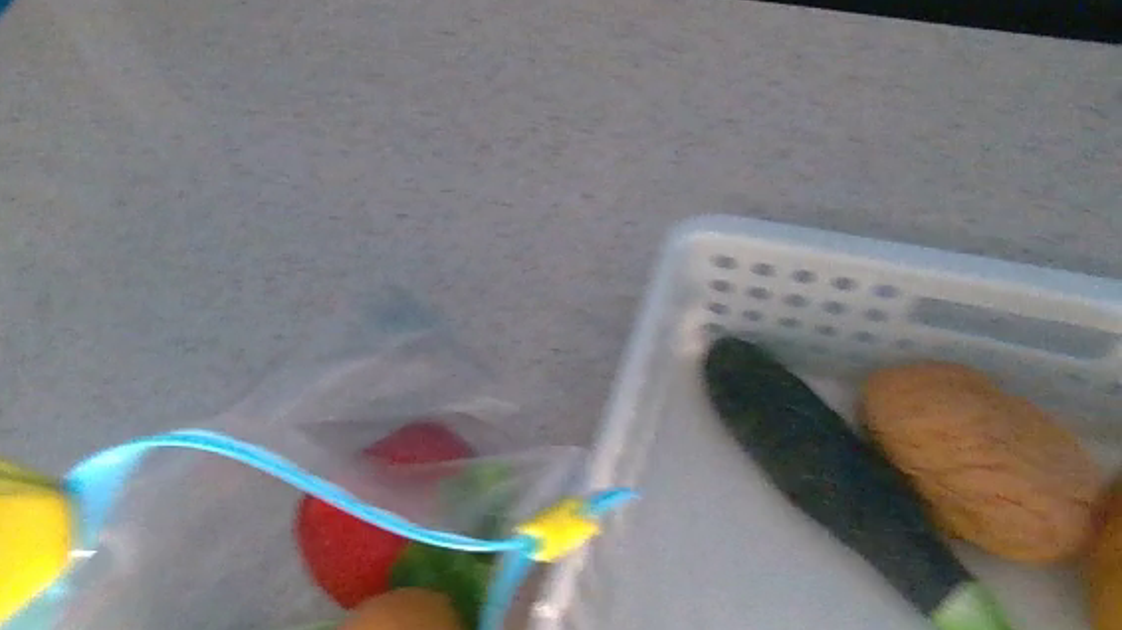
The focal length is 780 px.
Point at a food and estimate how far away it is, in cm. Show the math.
Location: (1006, 480)
Edges: (937, 524), (1016, 396)
Size in pixels = √((1016 − 937)² + (524 − 396)²) = 150 px
Physical size ≈ 5.5 cm
Depth = focal length × physical size / size in pixels = 780 × 5.5 / 150 = 28.6 cm
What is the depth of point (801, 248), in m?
0.287
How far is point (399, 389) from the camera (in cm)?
38.7
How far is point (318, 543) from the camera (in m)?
0.292
